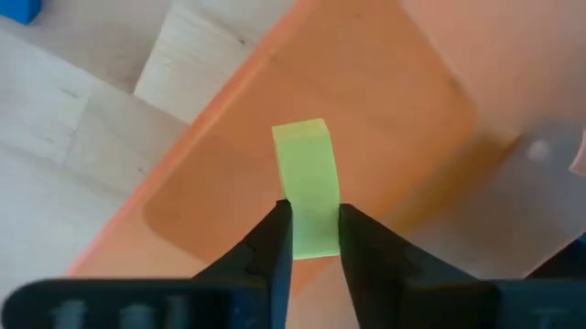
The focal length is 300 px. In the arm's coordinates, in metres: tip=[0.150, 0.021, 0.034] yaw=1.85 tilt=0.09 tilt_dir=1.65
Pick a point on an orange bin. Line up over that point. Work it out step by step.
Orange bin: at (385, 119)
Where the gripper would land: (320, 212)
Error right in the picture ≈ 0.044 m
Error up in the picture ≈ 0.021 m
Picture right, in the arm's axes = (cos(yaw), sin(yaw)) = (cos(1.85), sin(1.85)) = (-0.276, 0.961)
Picture up, in the arm's axes = (-sin(yaw), cos(yaw)) = (-0.961, -0.276)
Move = error right × picture right + error up × picture up = 0.044 × (-0.276, 0.961) + 0.021 × (-0.961, -0.276) = (-0.032, 0.036) m
Goal = tip + move = (0.150, 0.021) + (-0.032, 0.036) = (0.118, 0.057) m
Length of the move = √((-0.032)² + 0.036²) = 0.048 m
Already lined up (within 0.02 m)? 0.048 ≥ 0.02, so no
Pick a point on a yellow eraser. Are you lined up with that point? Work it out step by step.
Yellow eraser: at (305, 164)
Where the gripper would land: (320, 212)
Error right in the picture ≈ -0.007 m
Error up in the picture ≈ 0.020 m
Picture right, in the arm's axes = (cos(yaw), sin(yaw)) = (cos(1.85), sin(1.85)) = (-0.276, 0.961)
Picture up, in the arm's axes = (-sin(yaw), cos(yaw)) = (-0.961, -0.276)
Move = error right × picture right + error up × picture up = -0.007 × (-0.276, 0.961) + 0.020 × (-0.961, -0.276) = (-0.017, -0.012) m
Goal = tip + move = (0.150, 0.021) + (-0.017, -0.012) = (0.133, 0.009) m
Length of the move = √((-0.017)² + (-0.012)²) = 0.021 m
Lined up (within 0.02 m)? 0.021 ≥ 0.02, so no
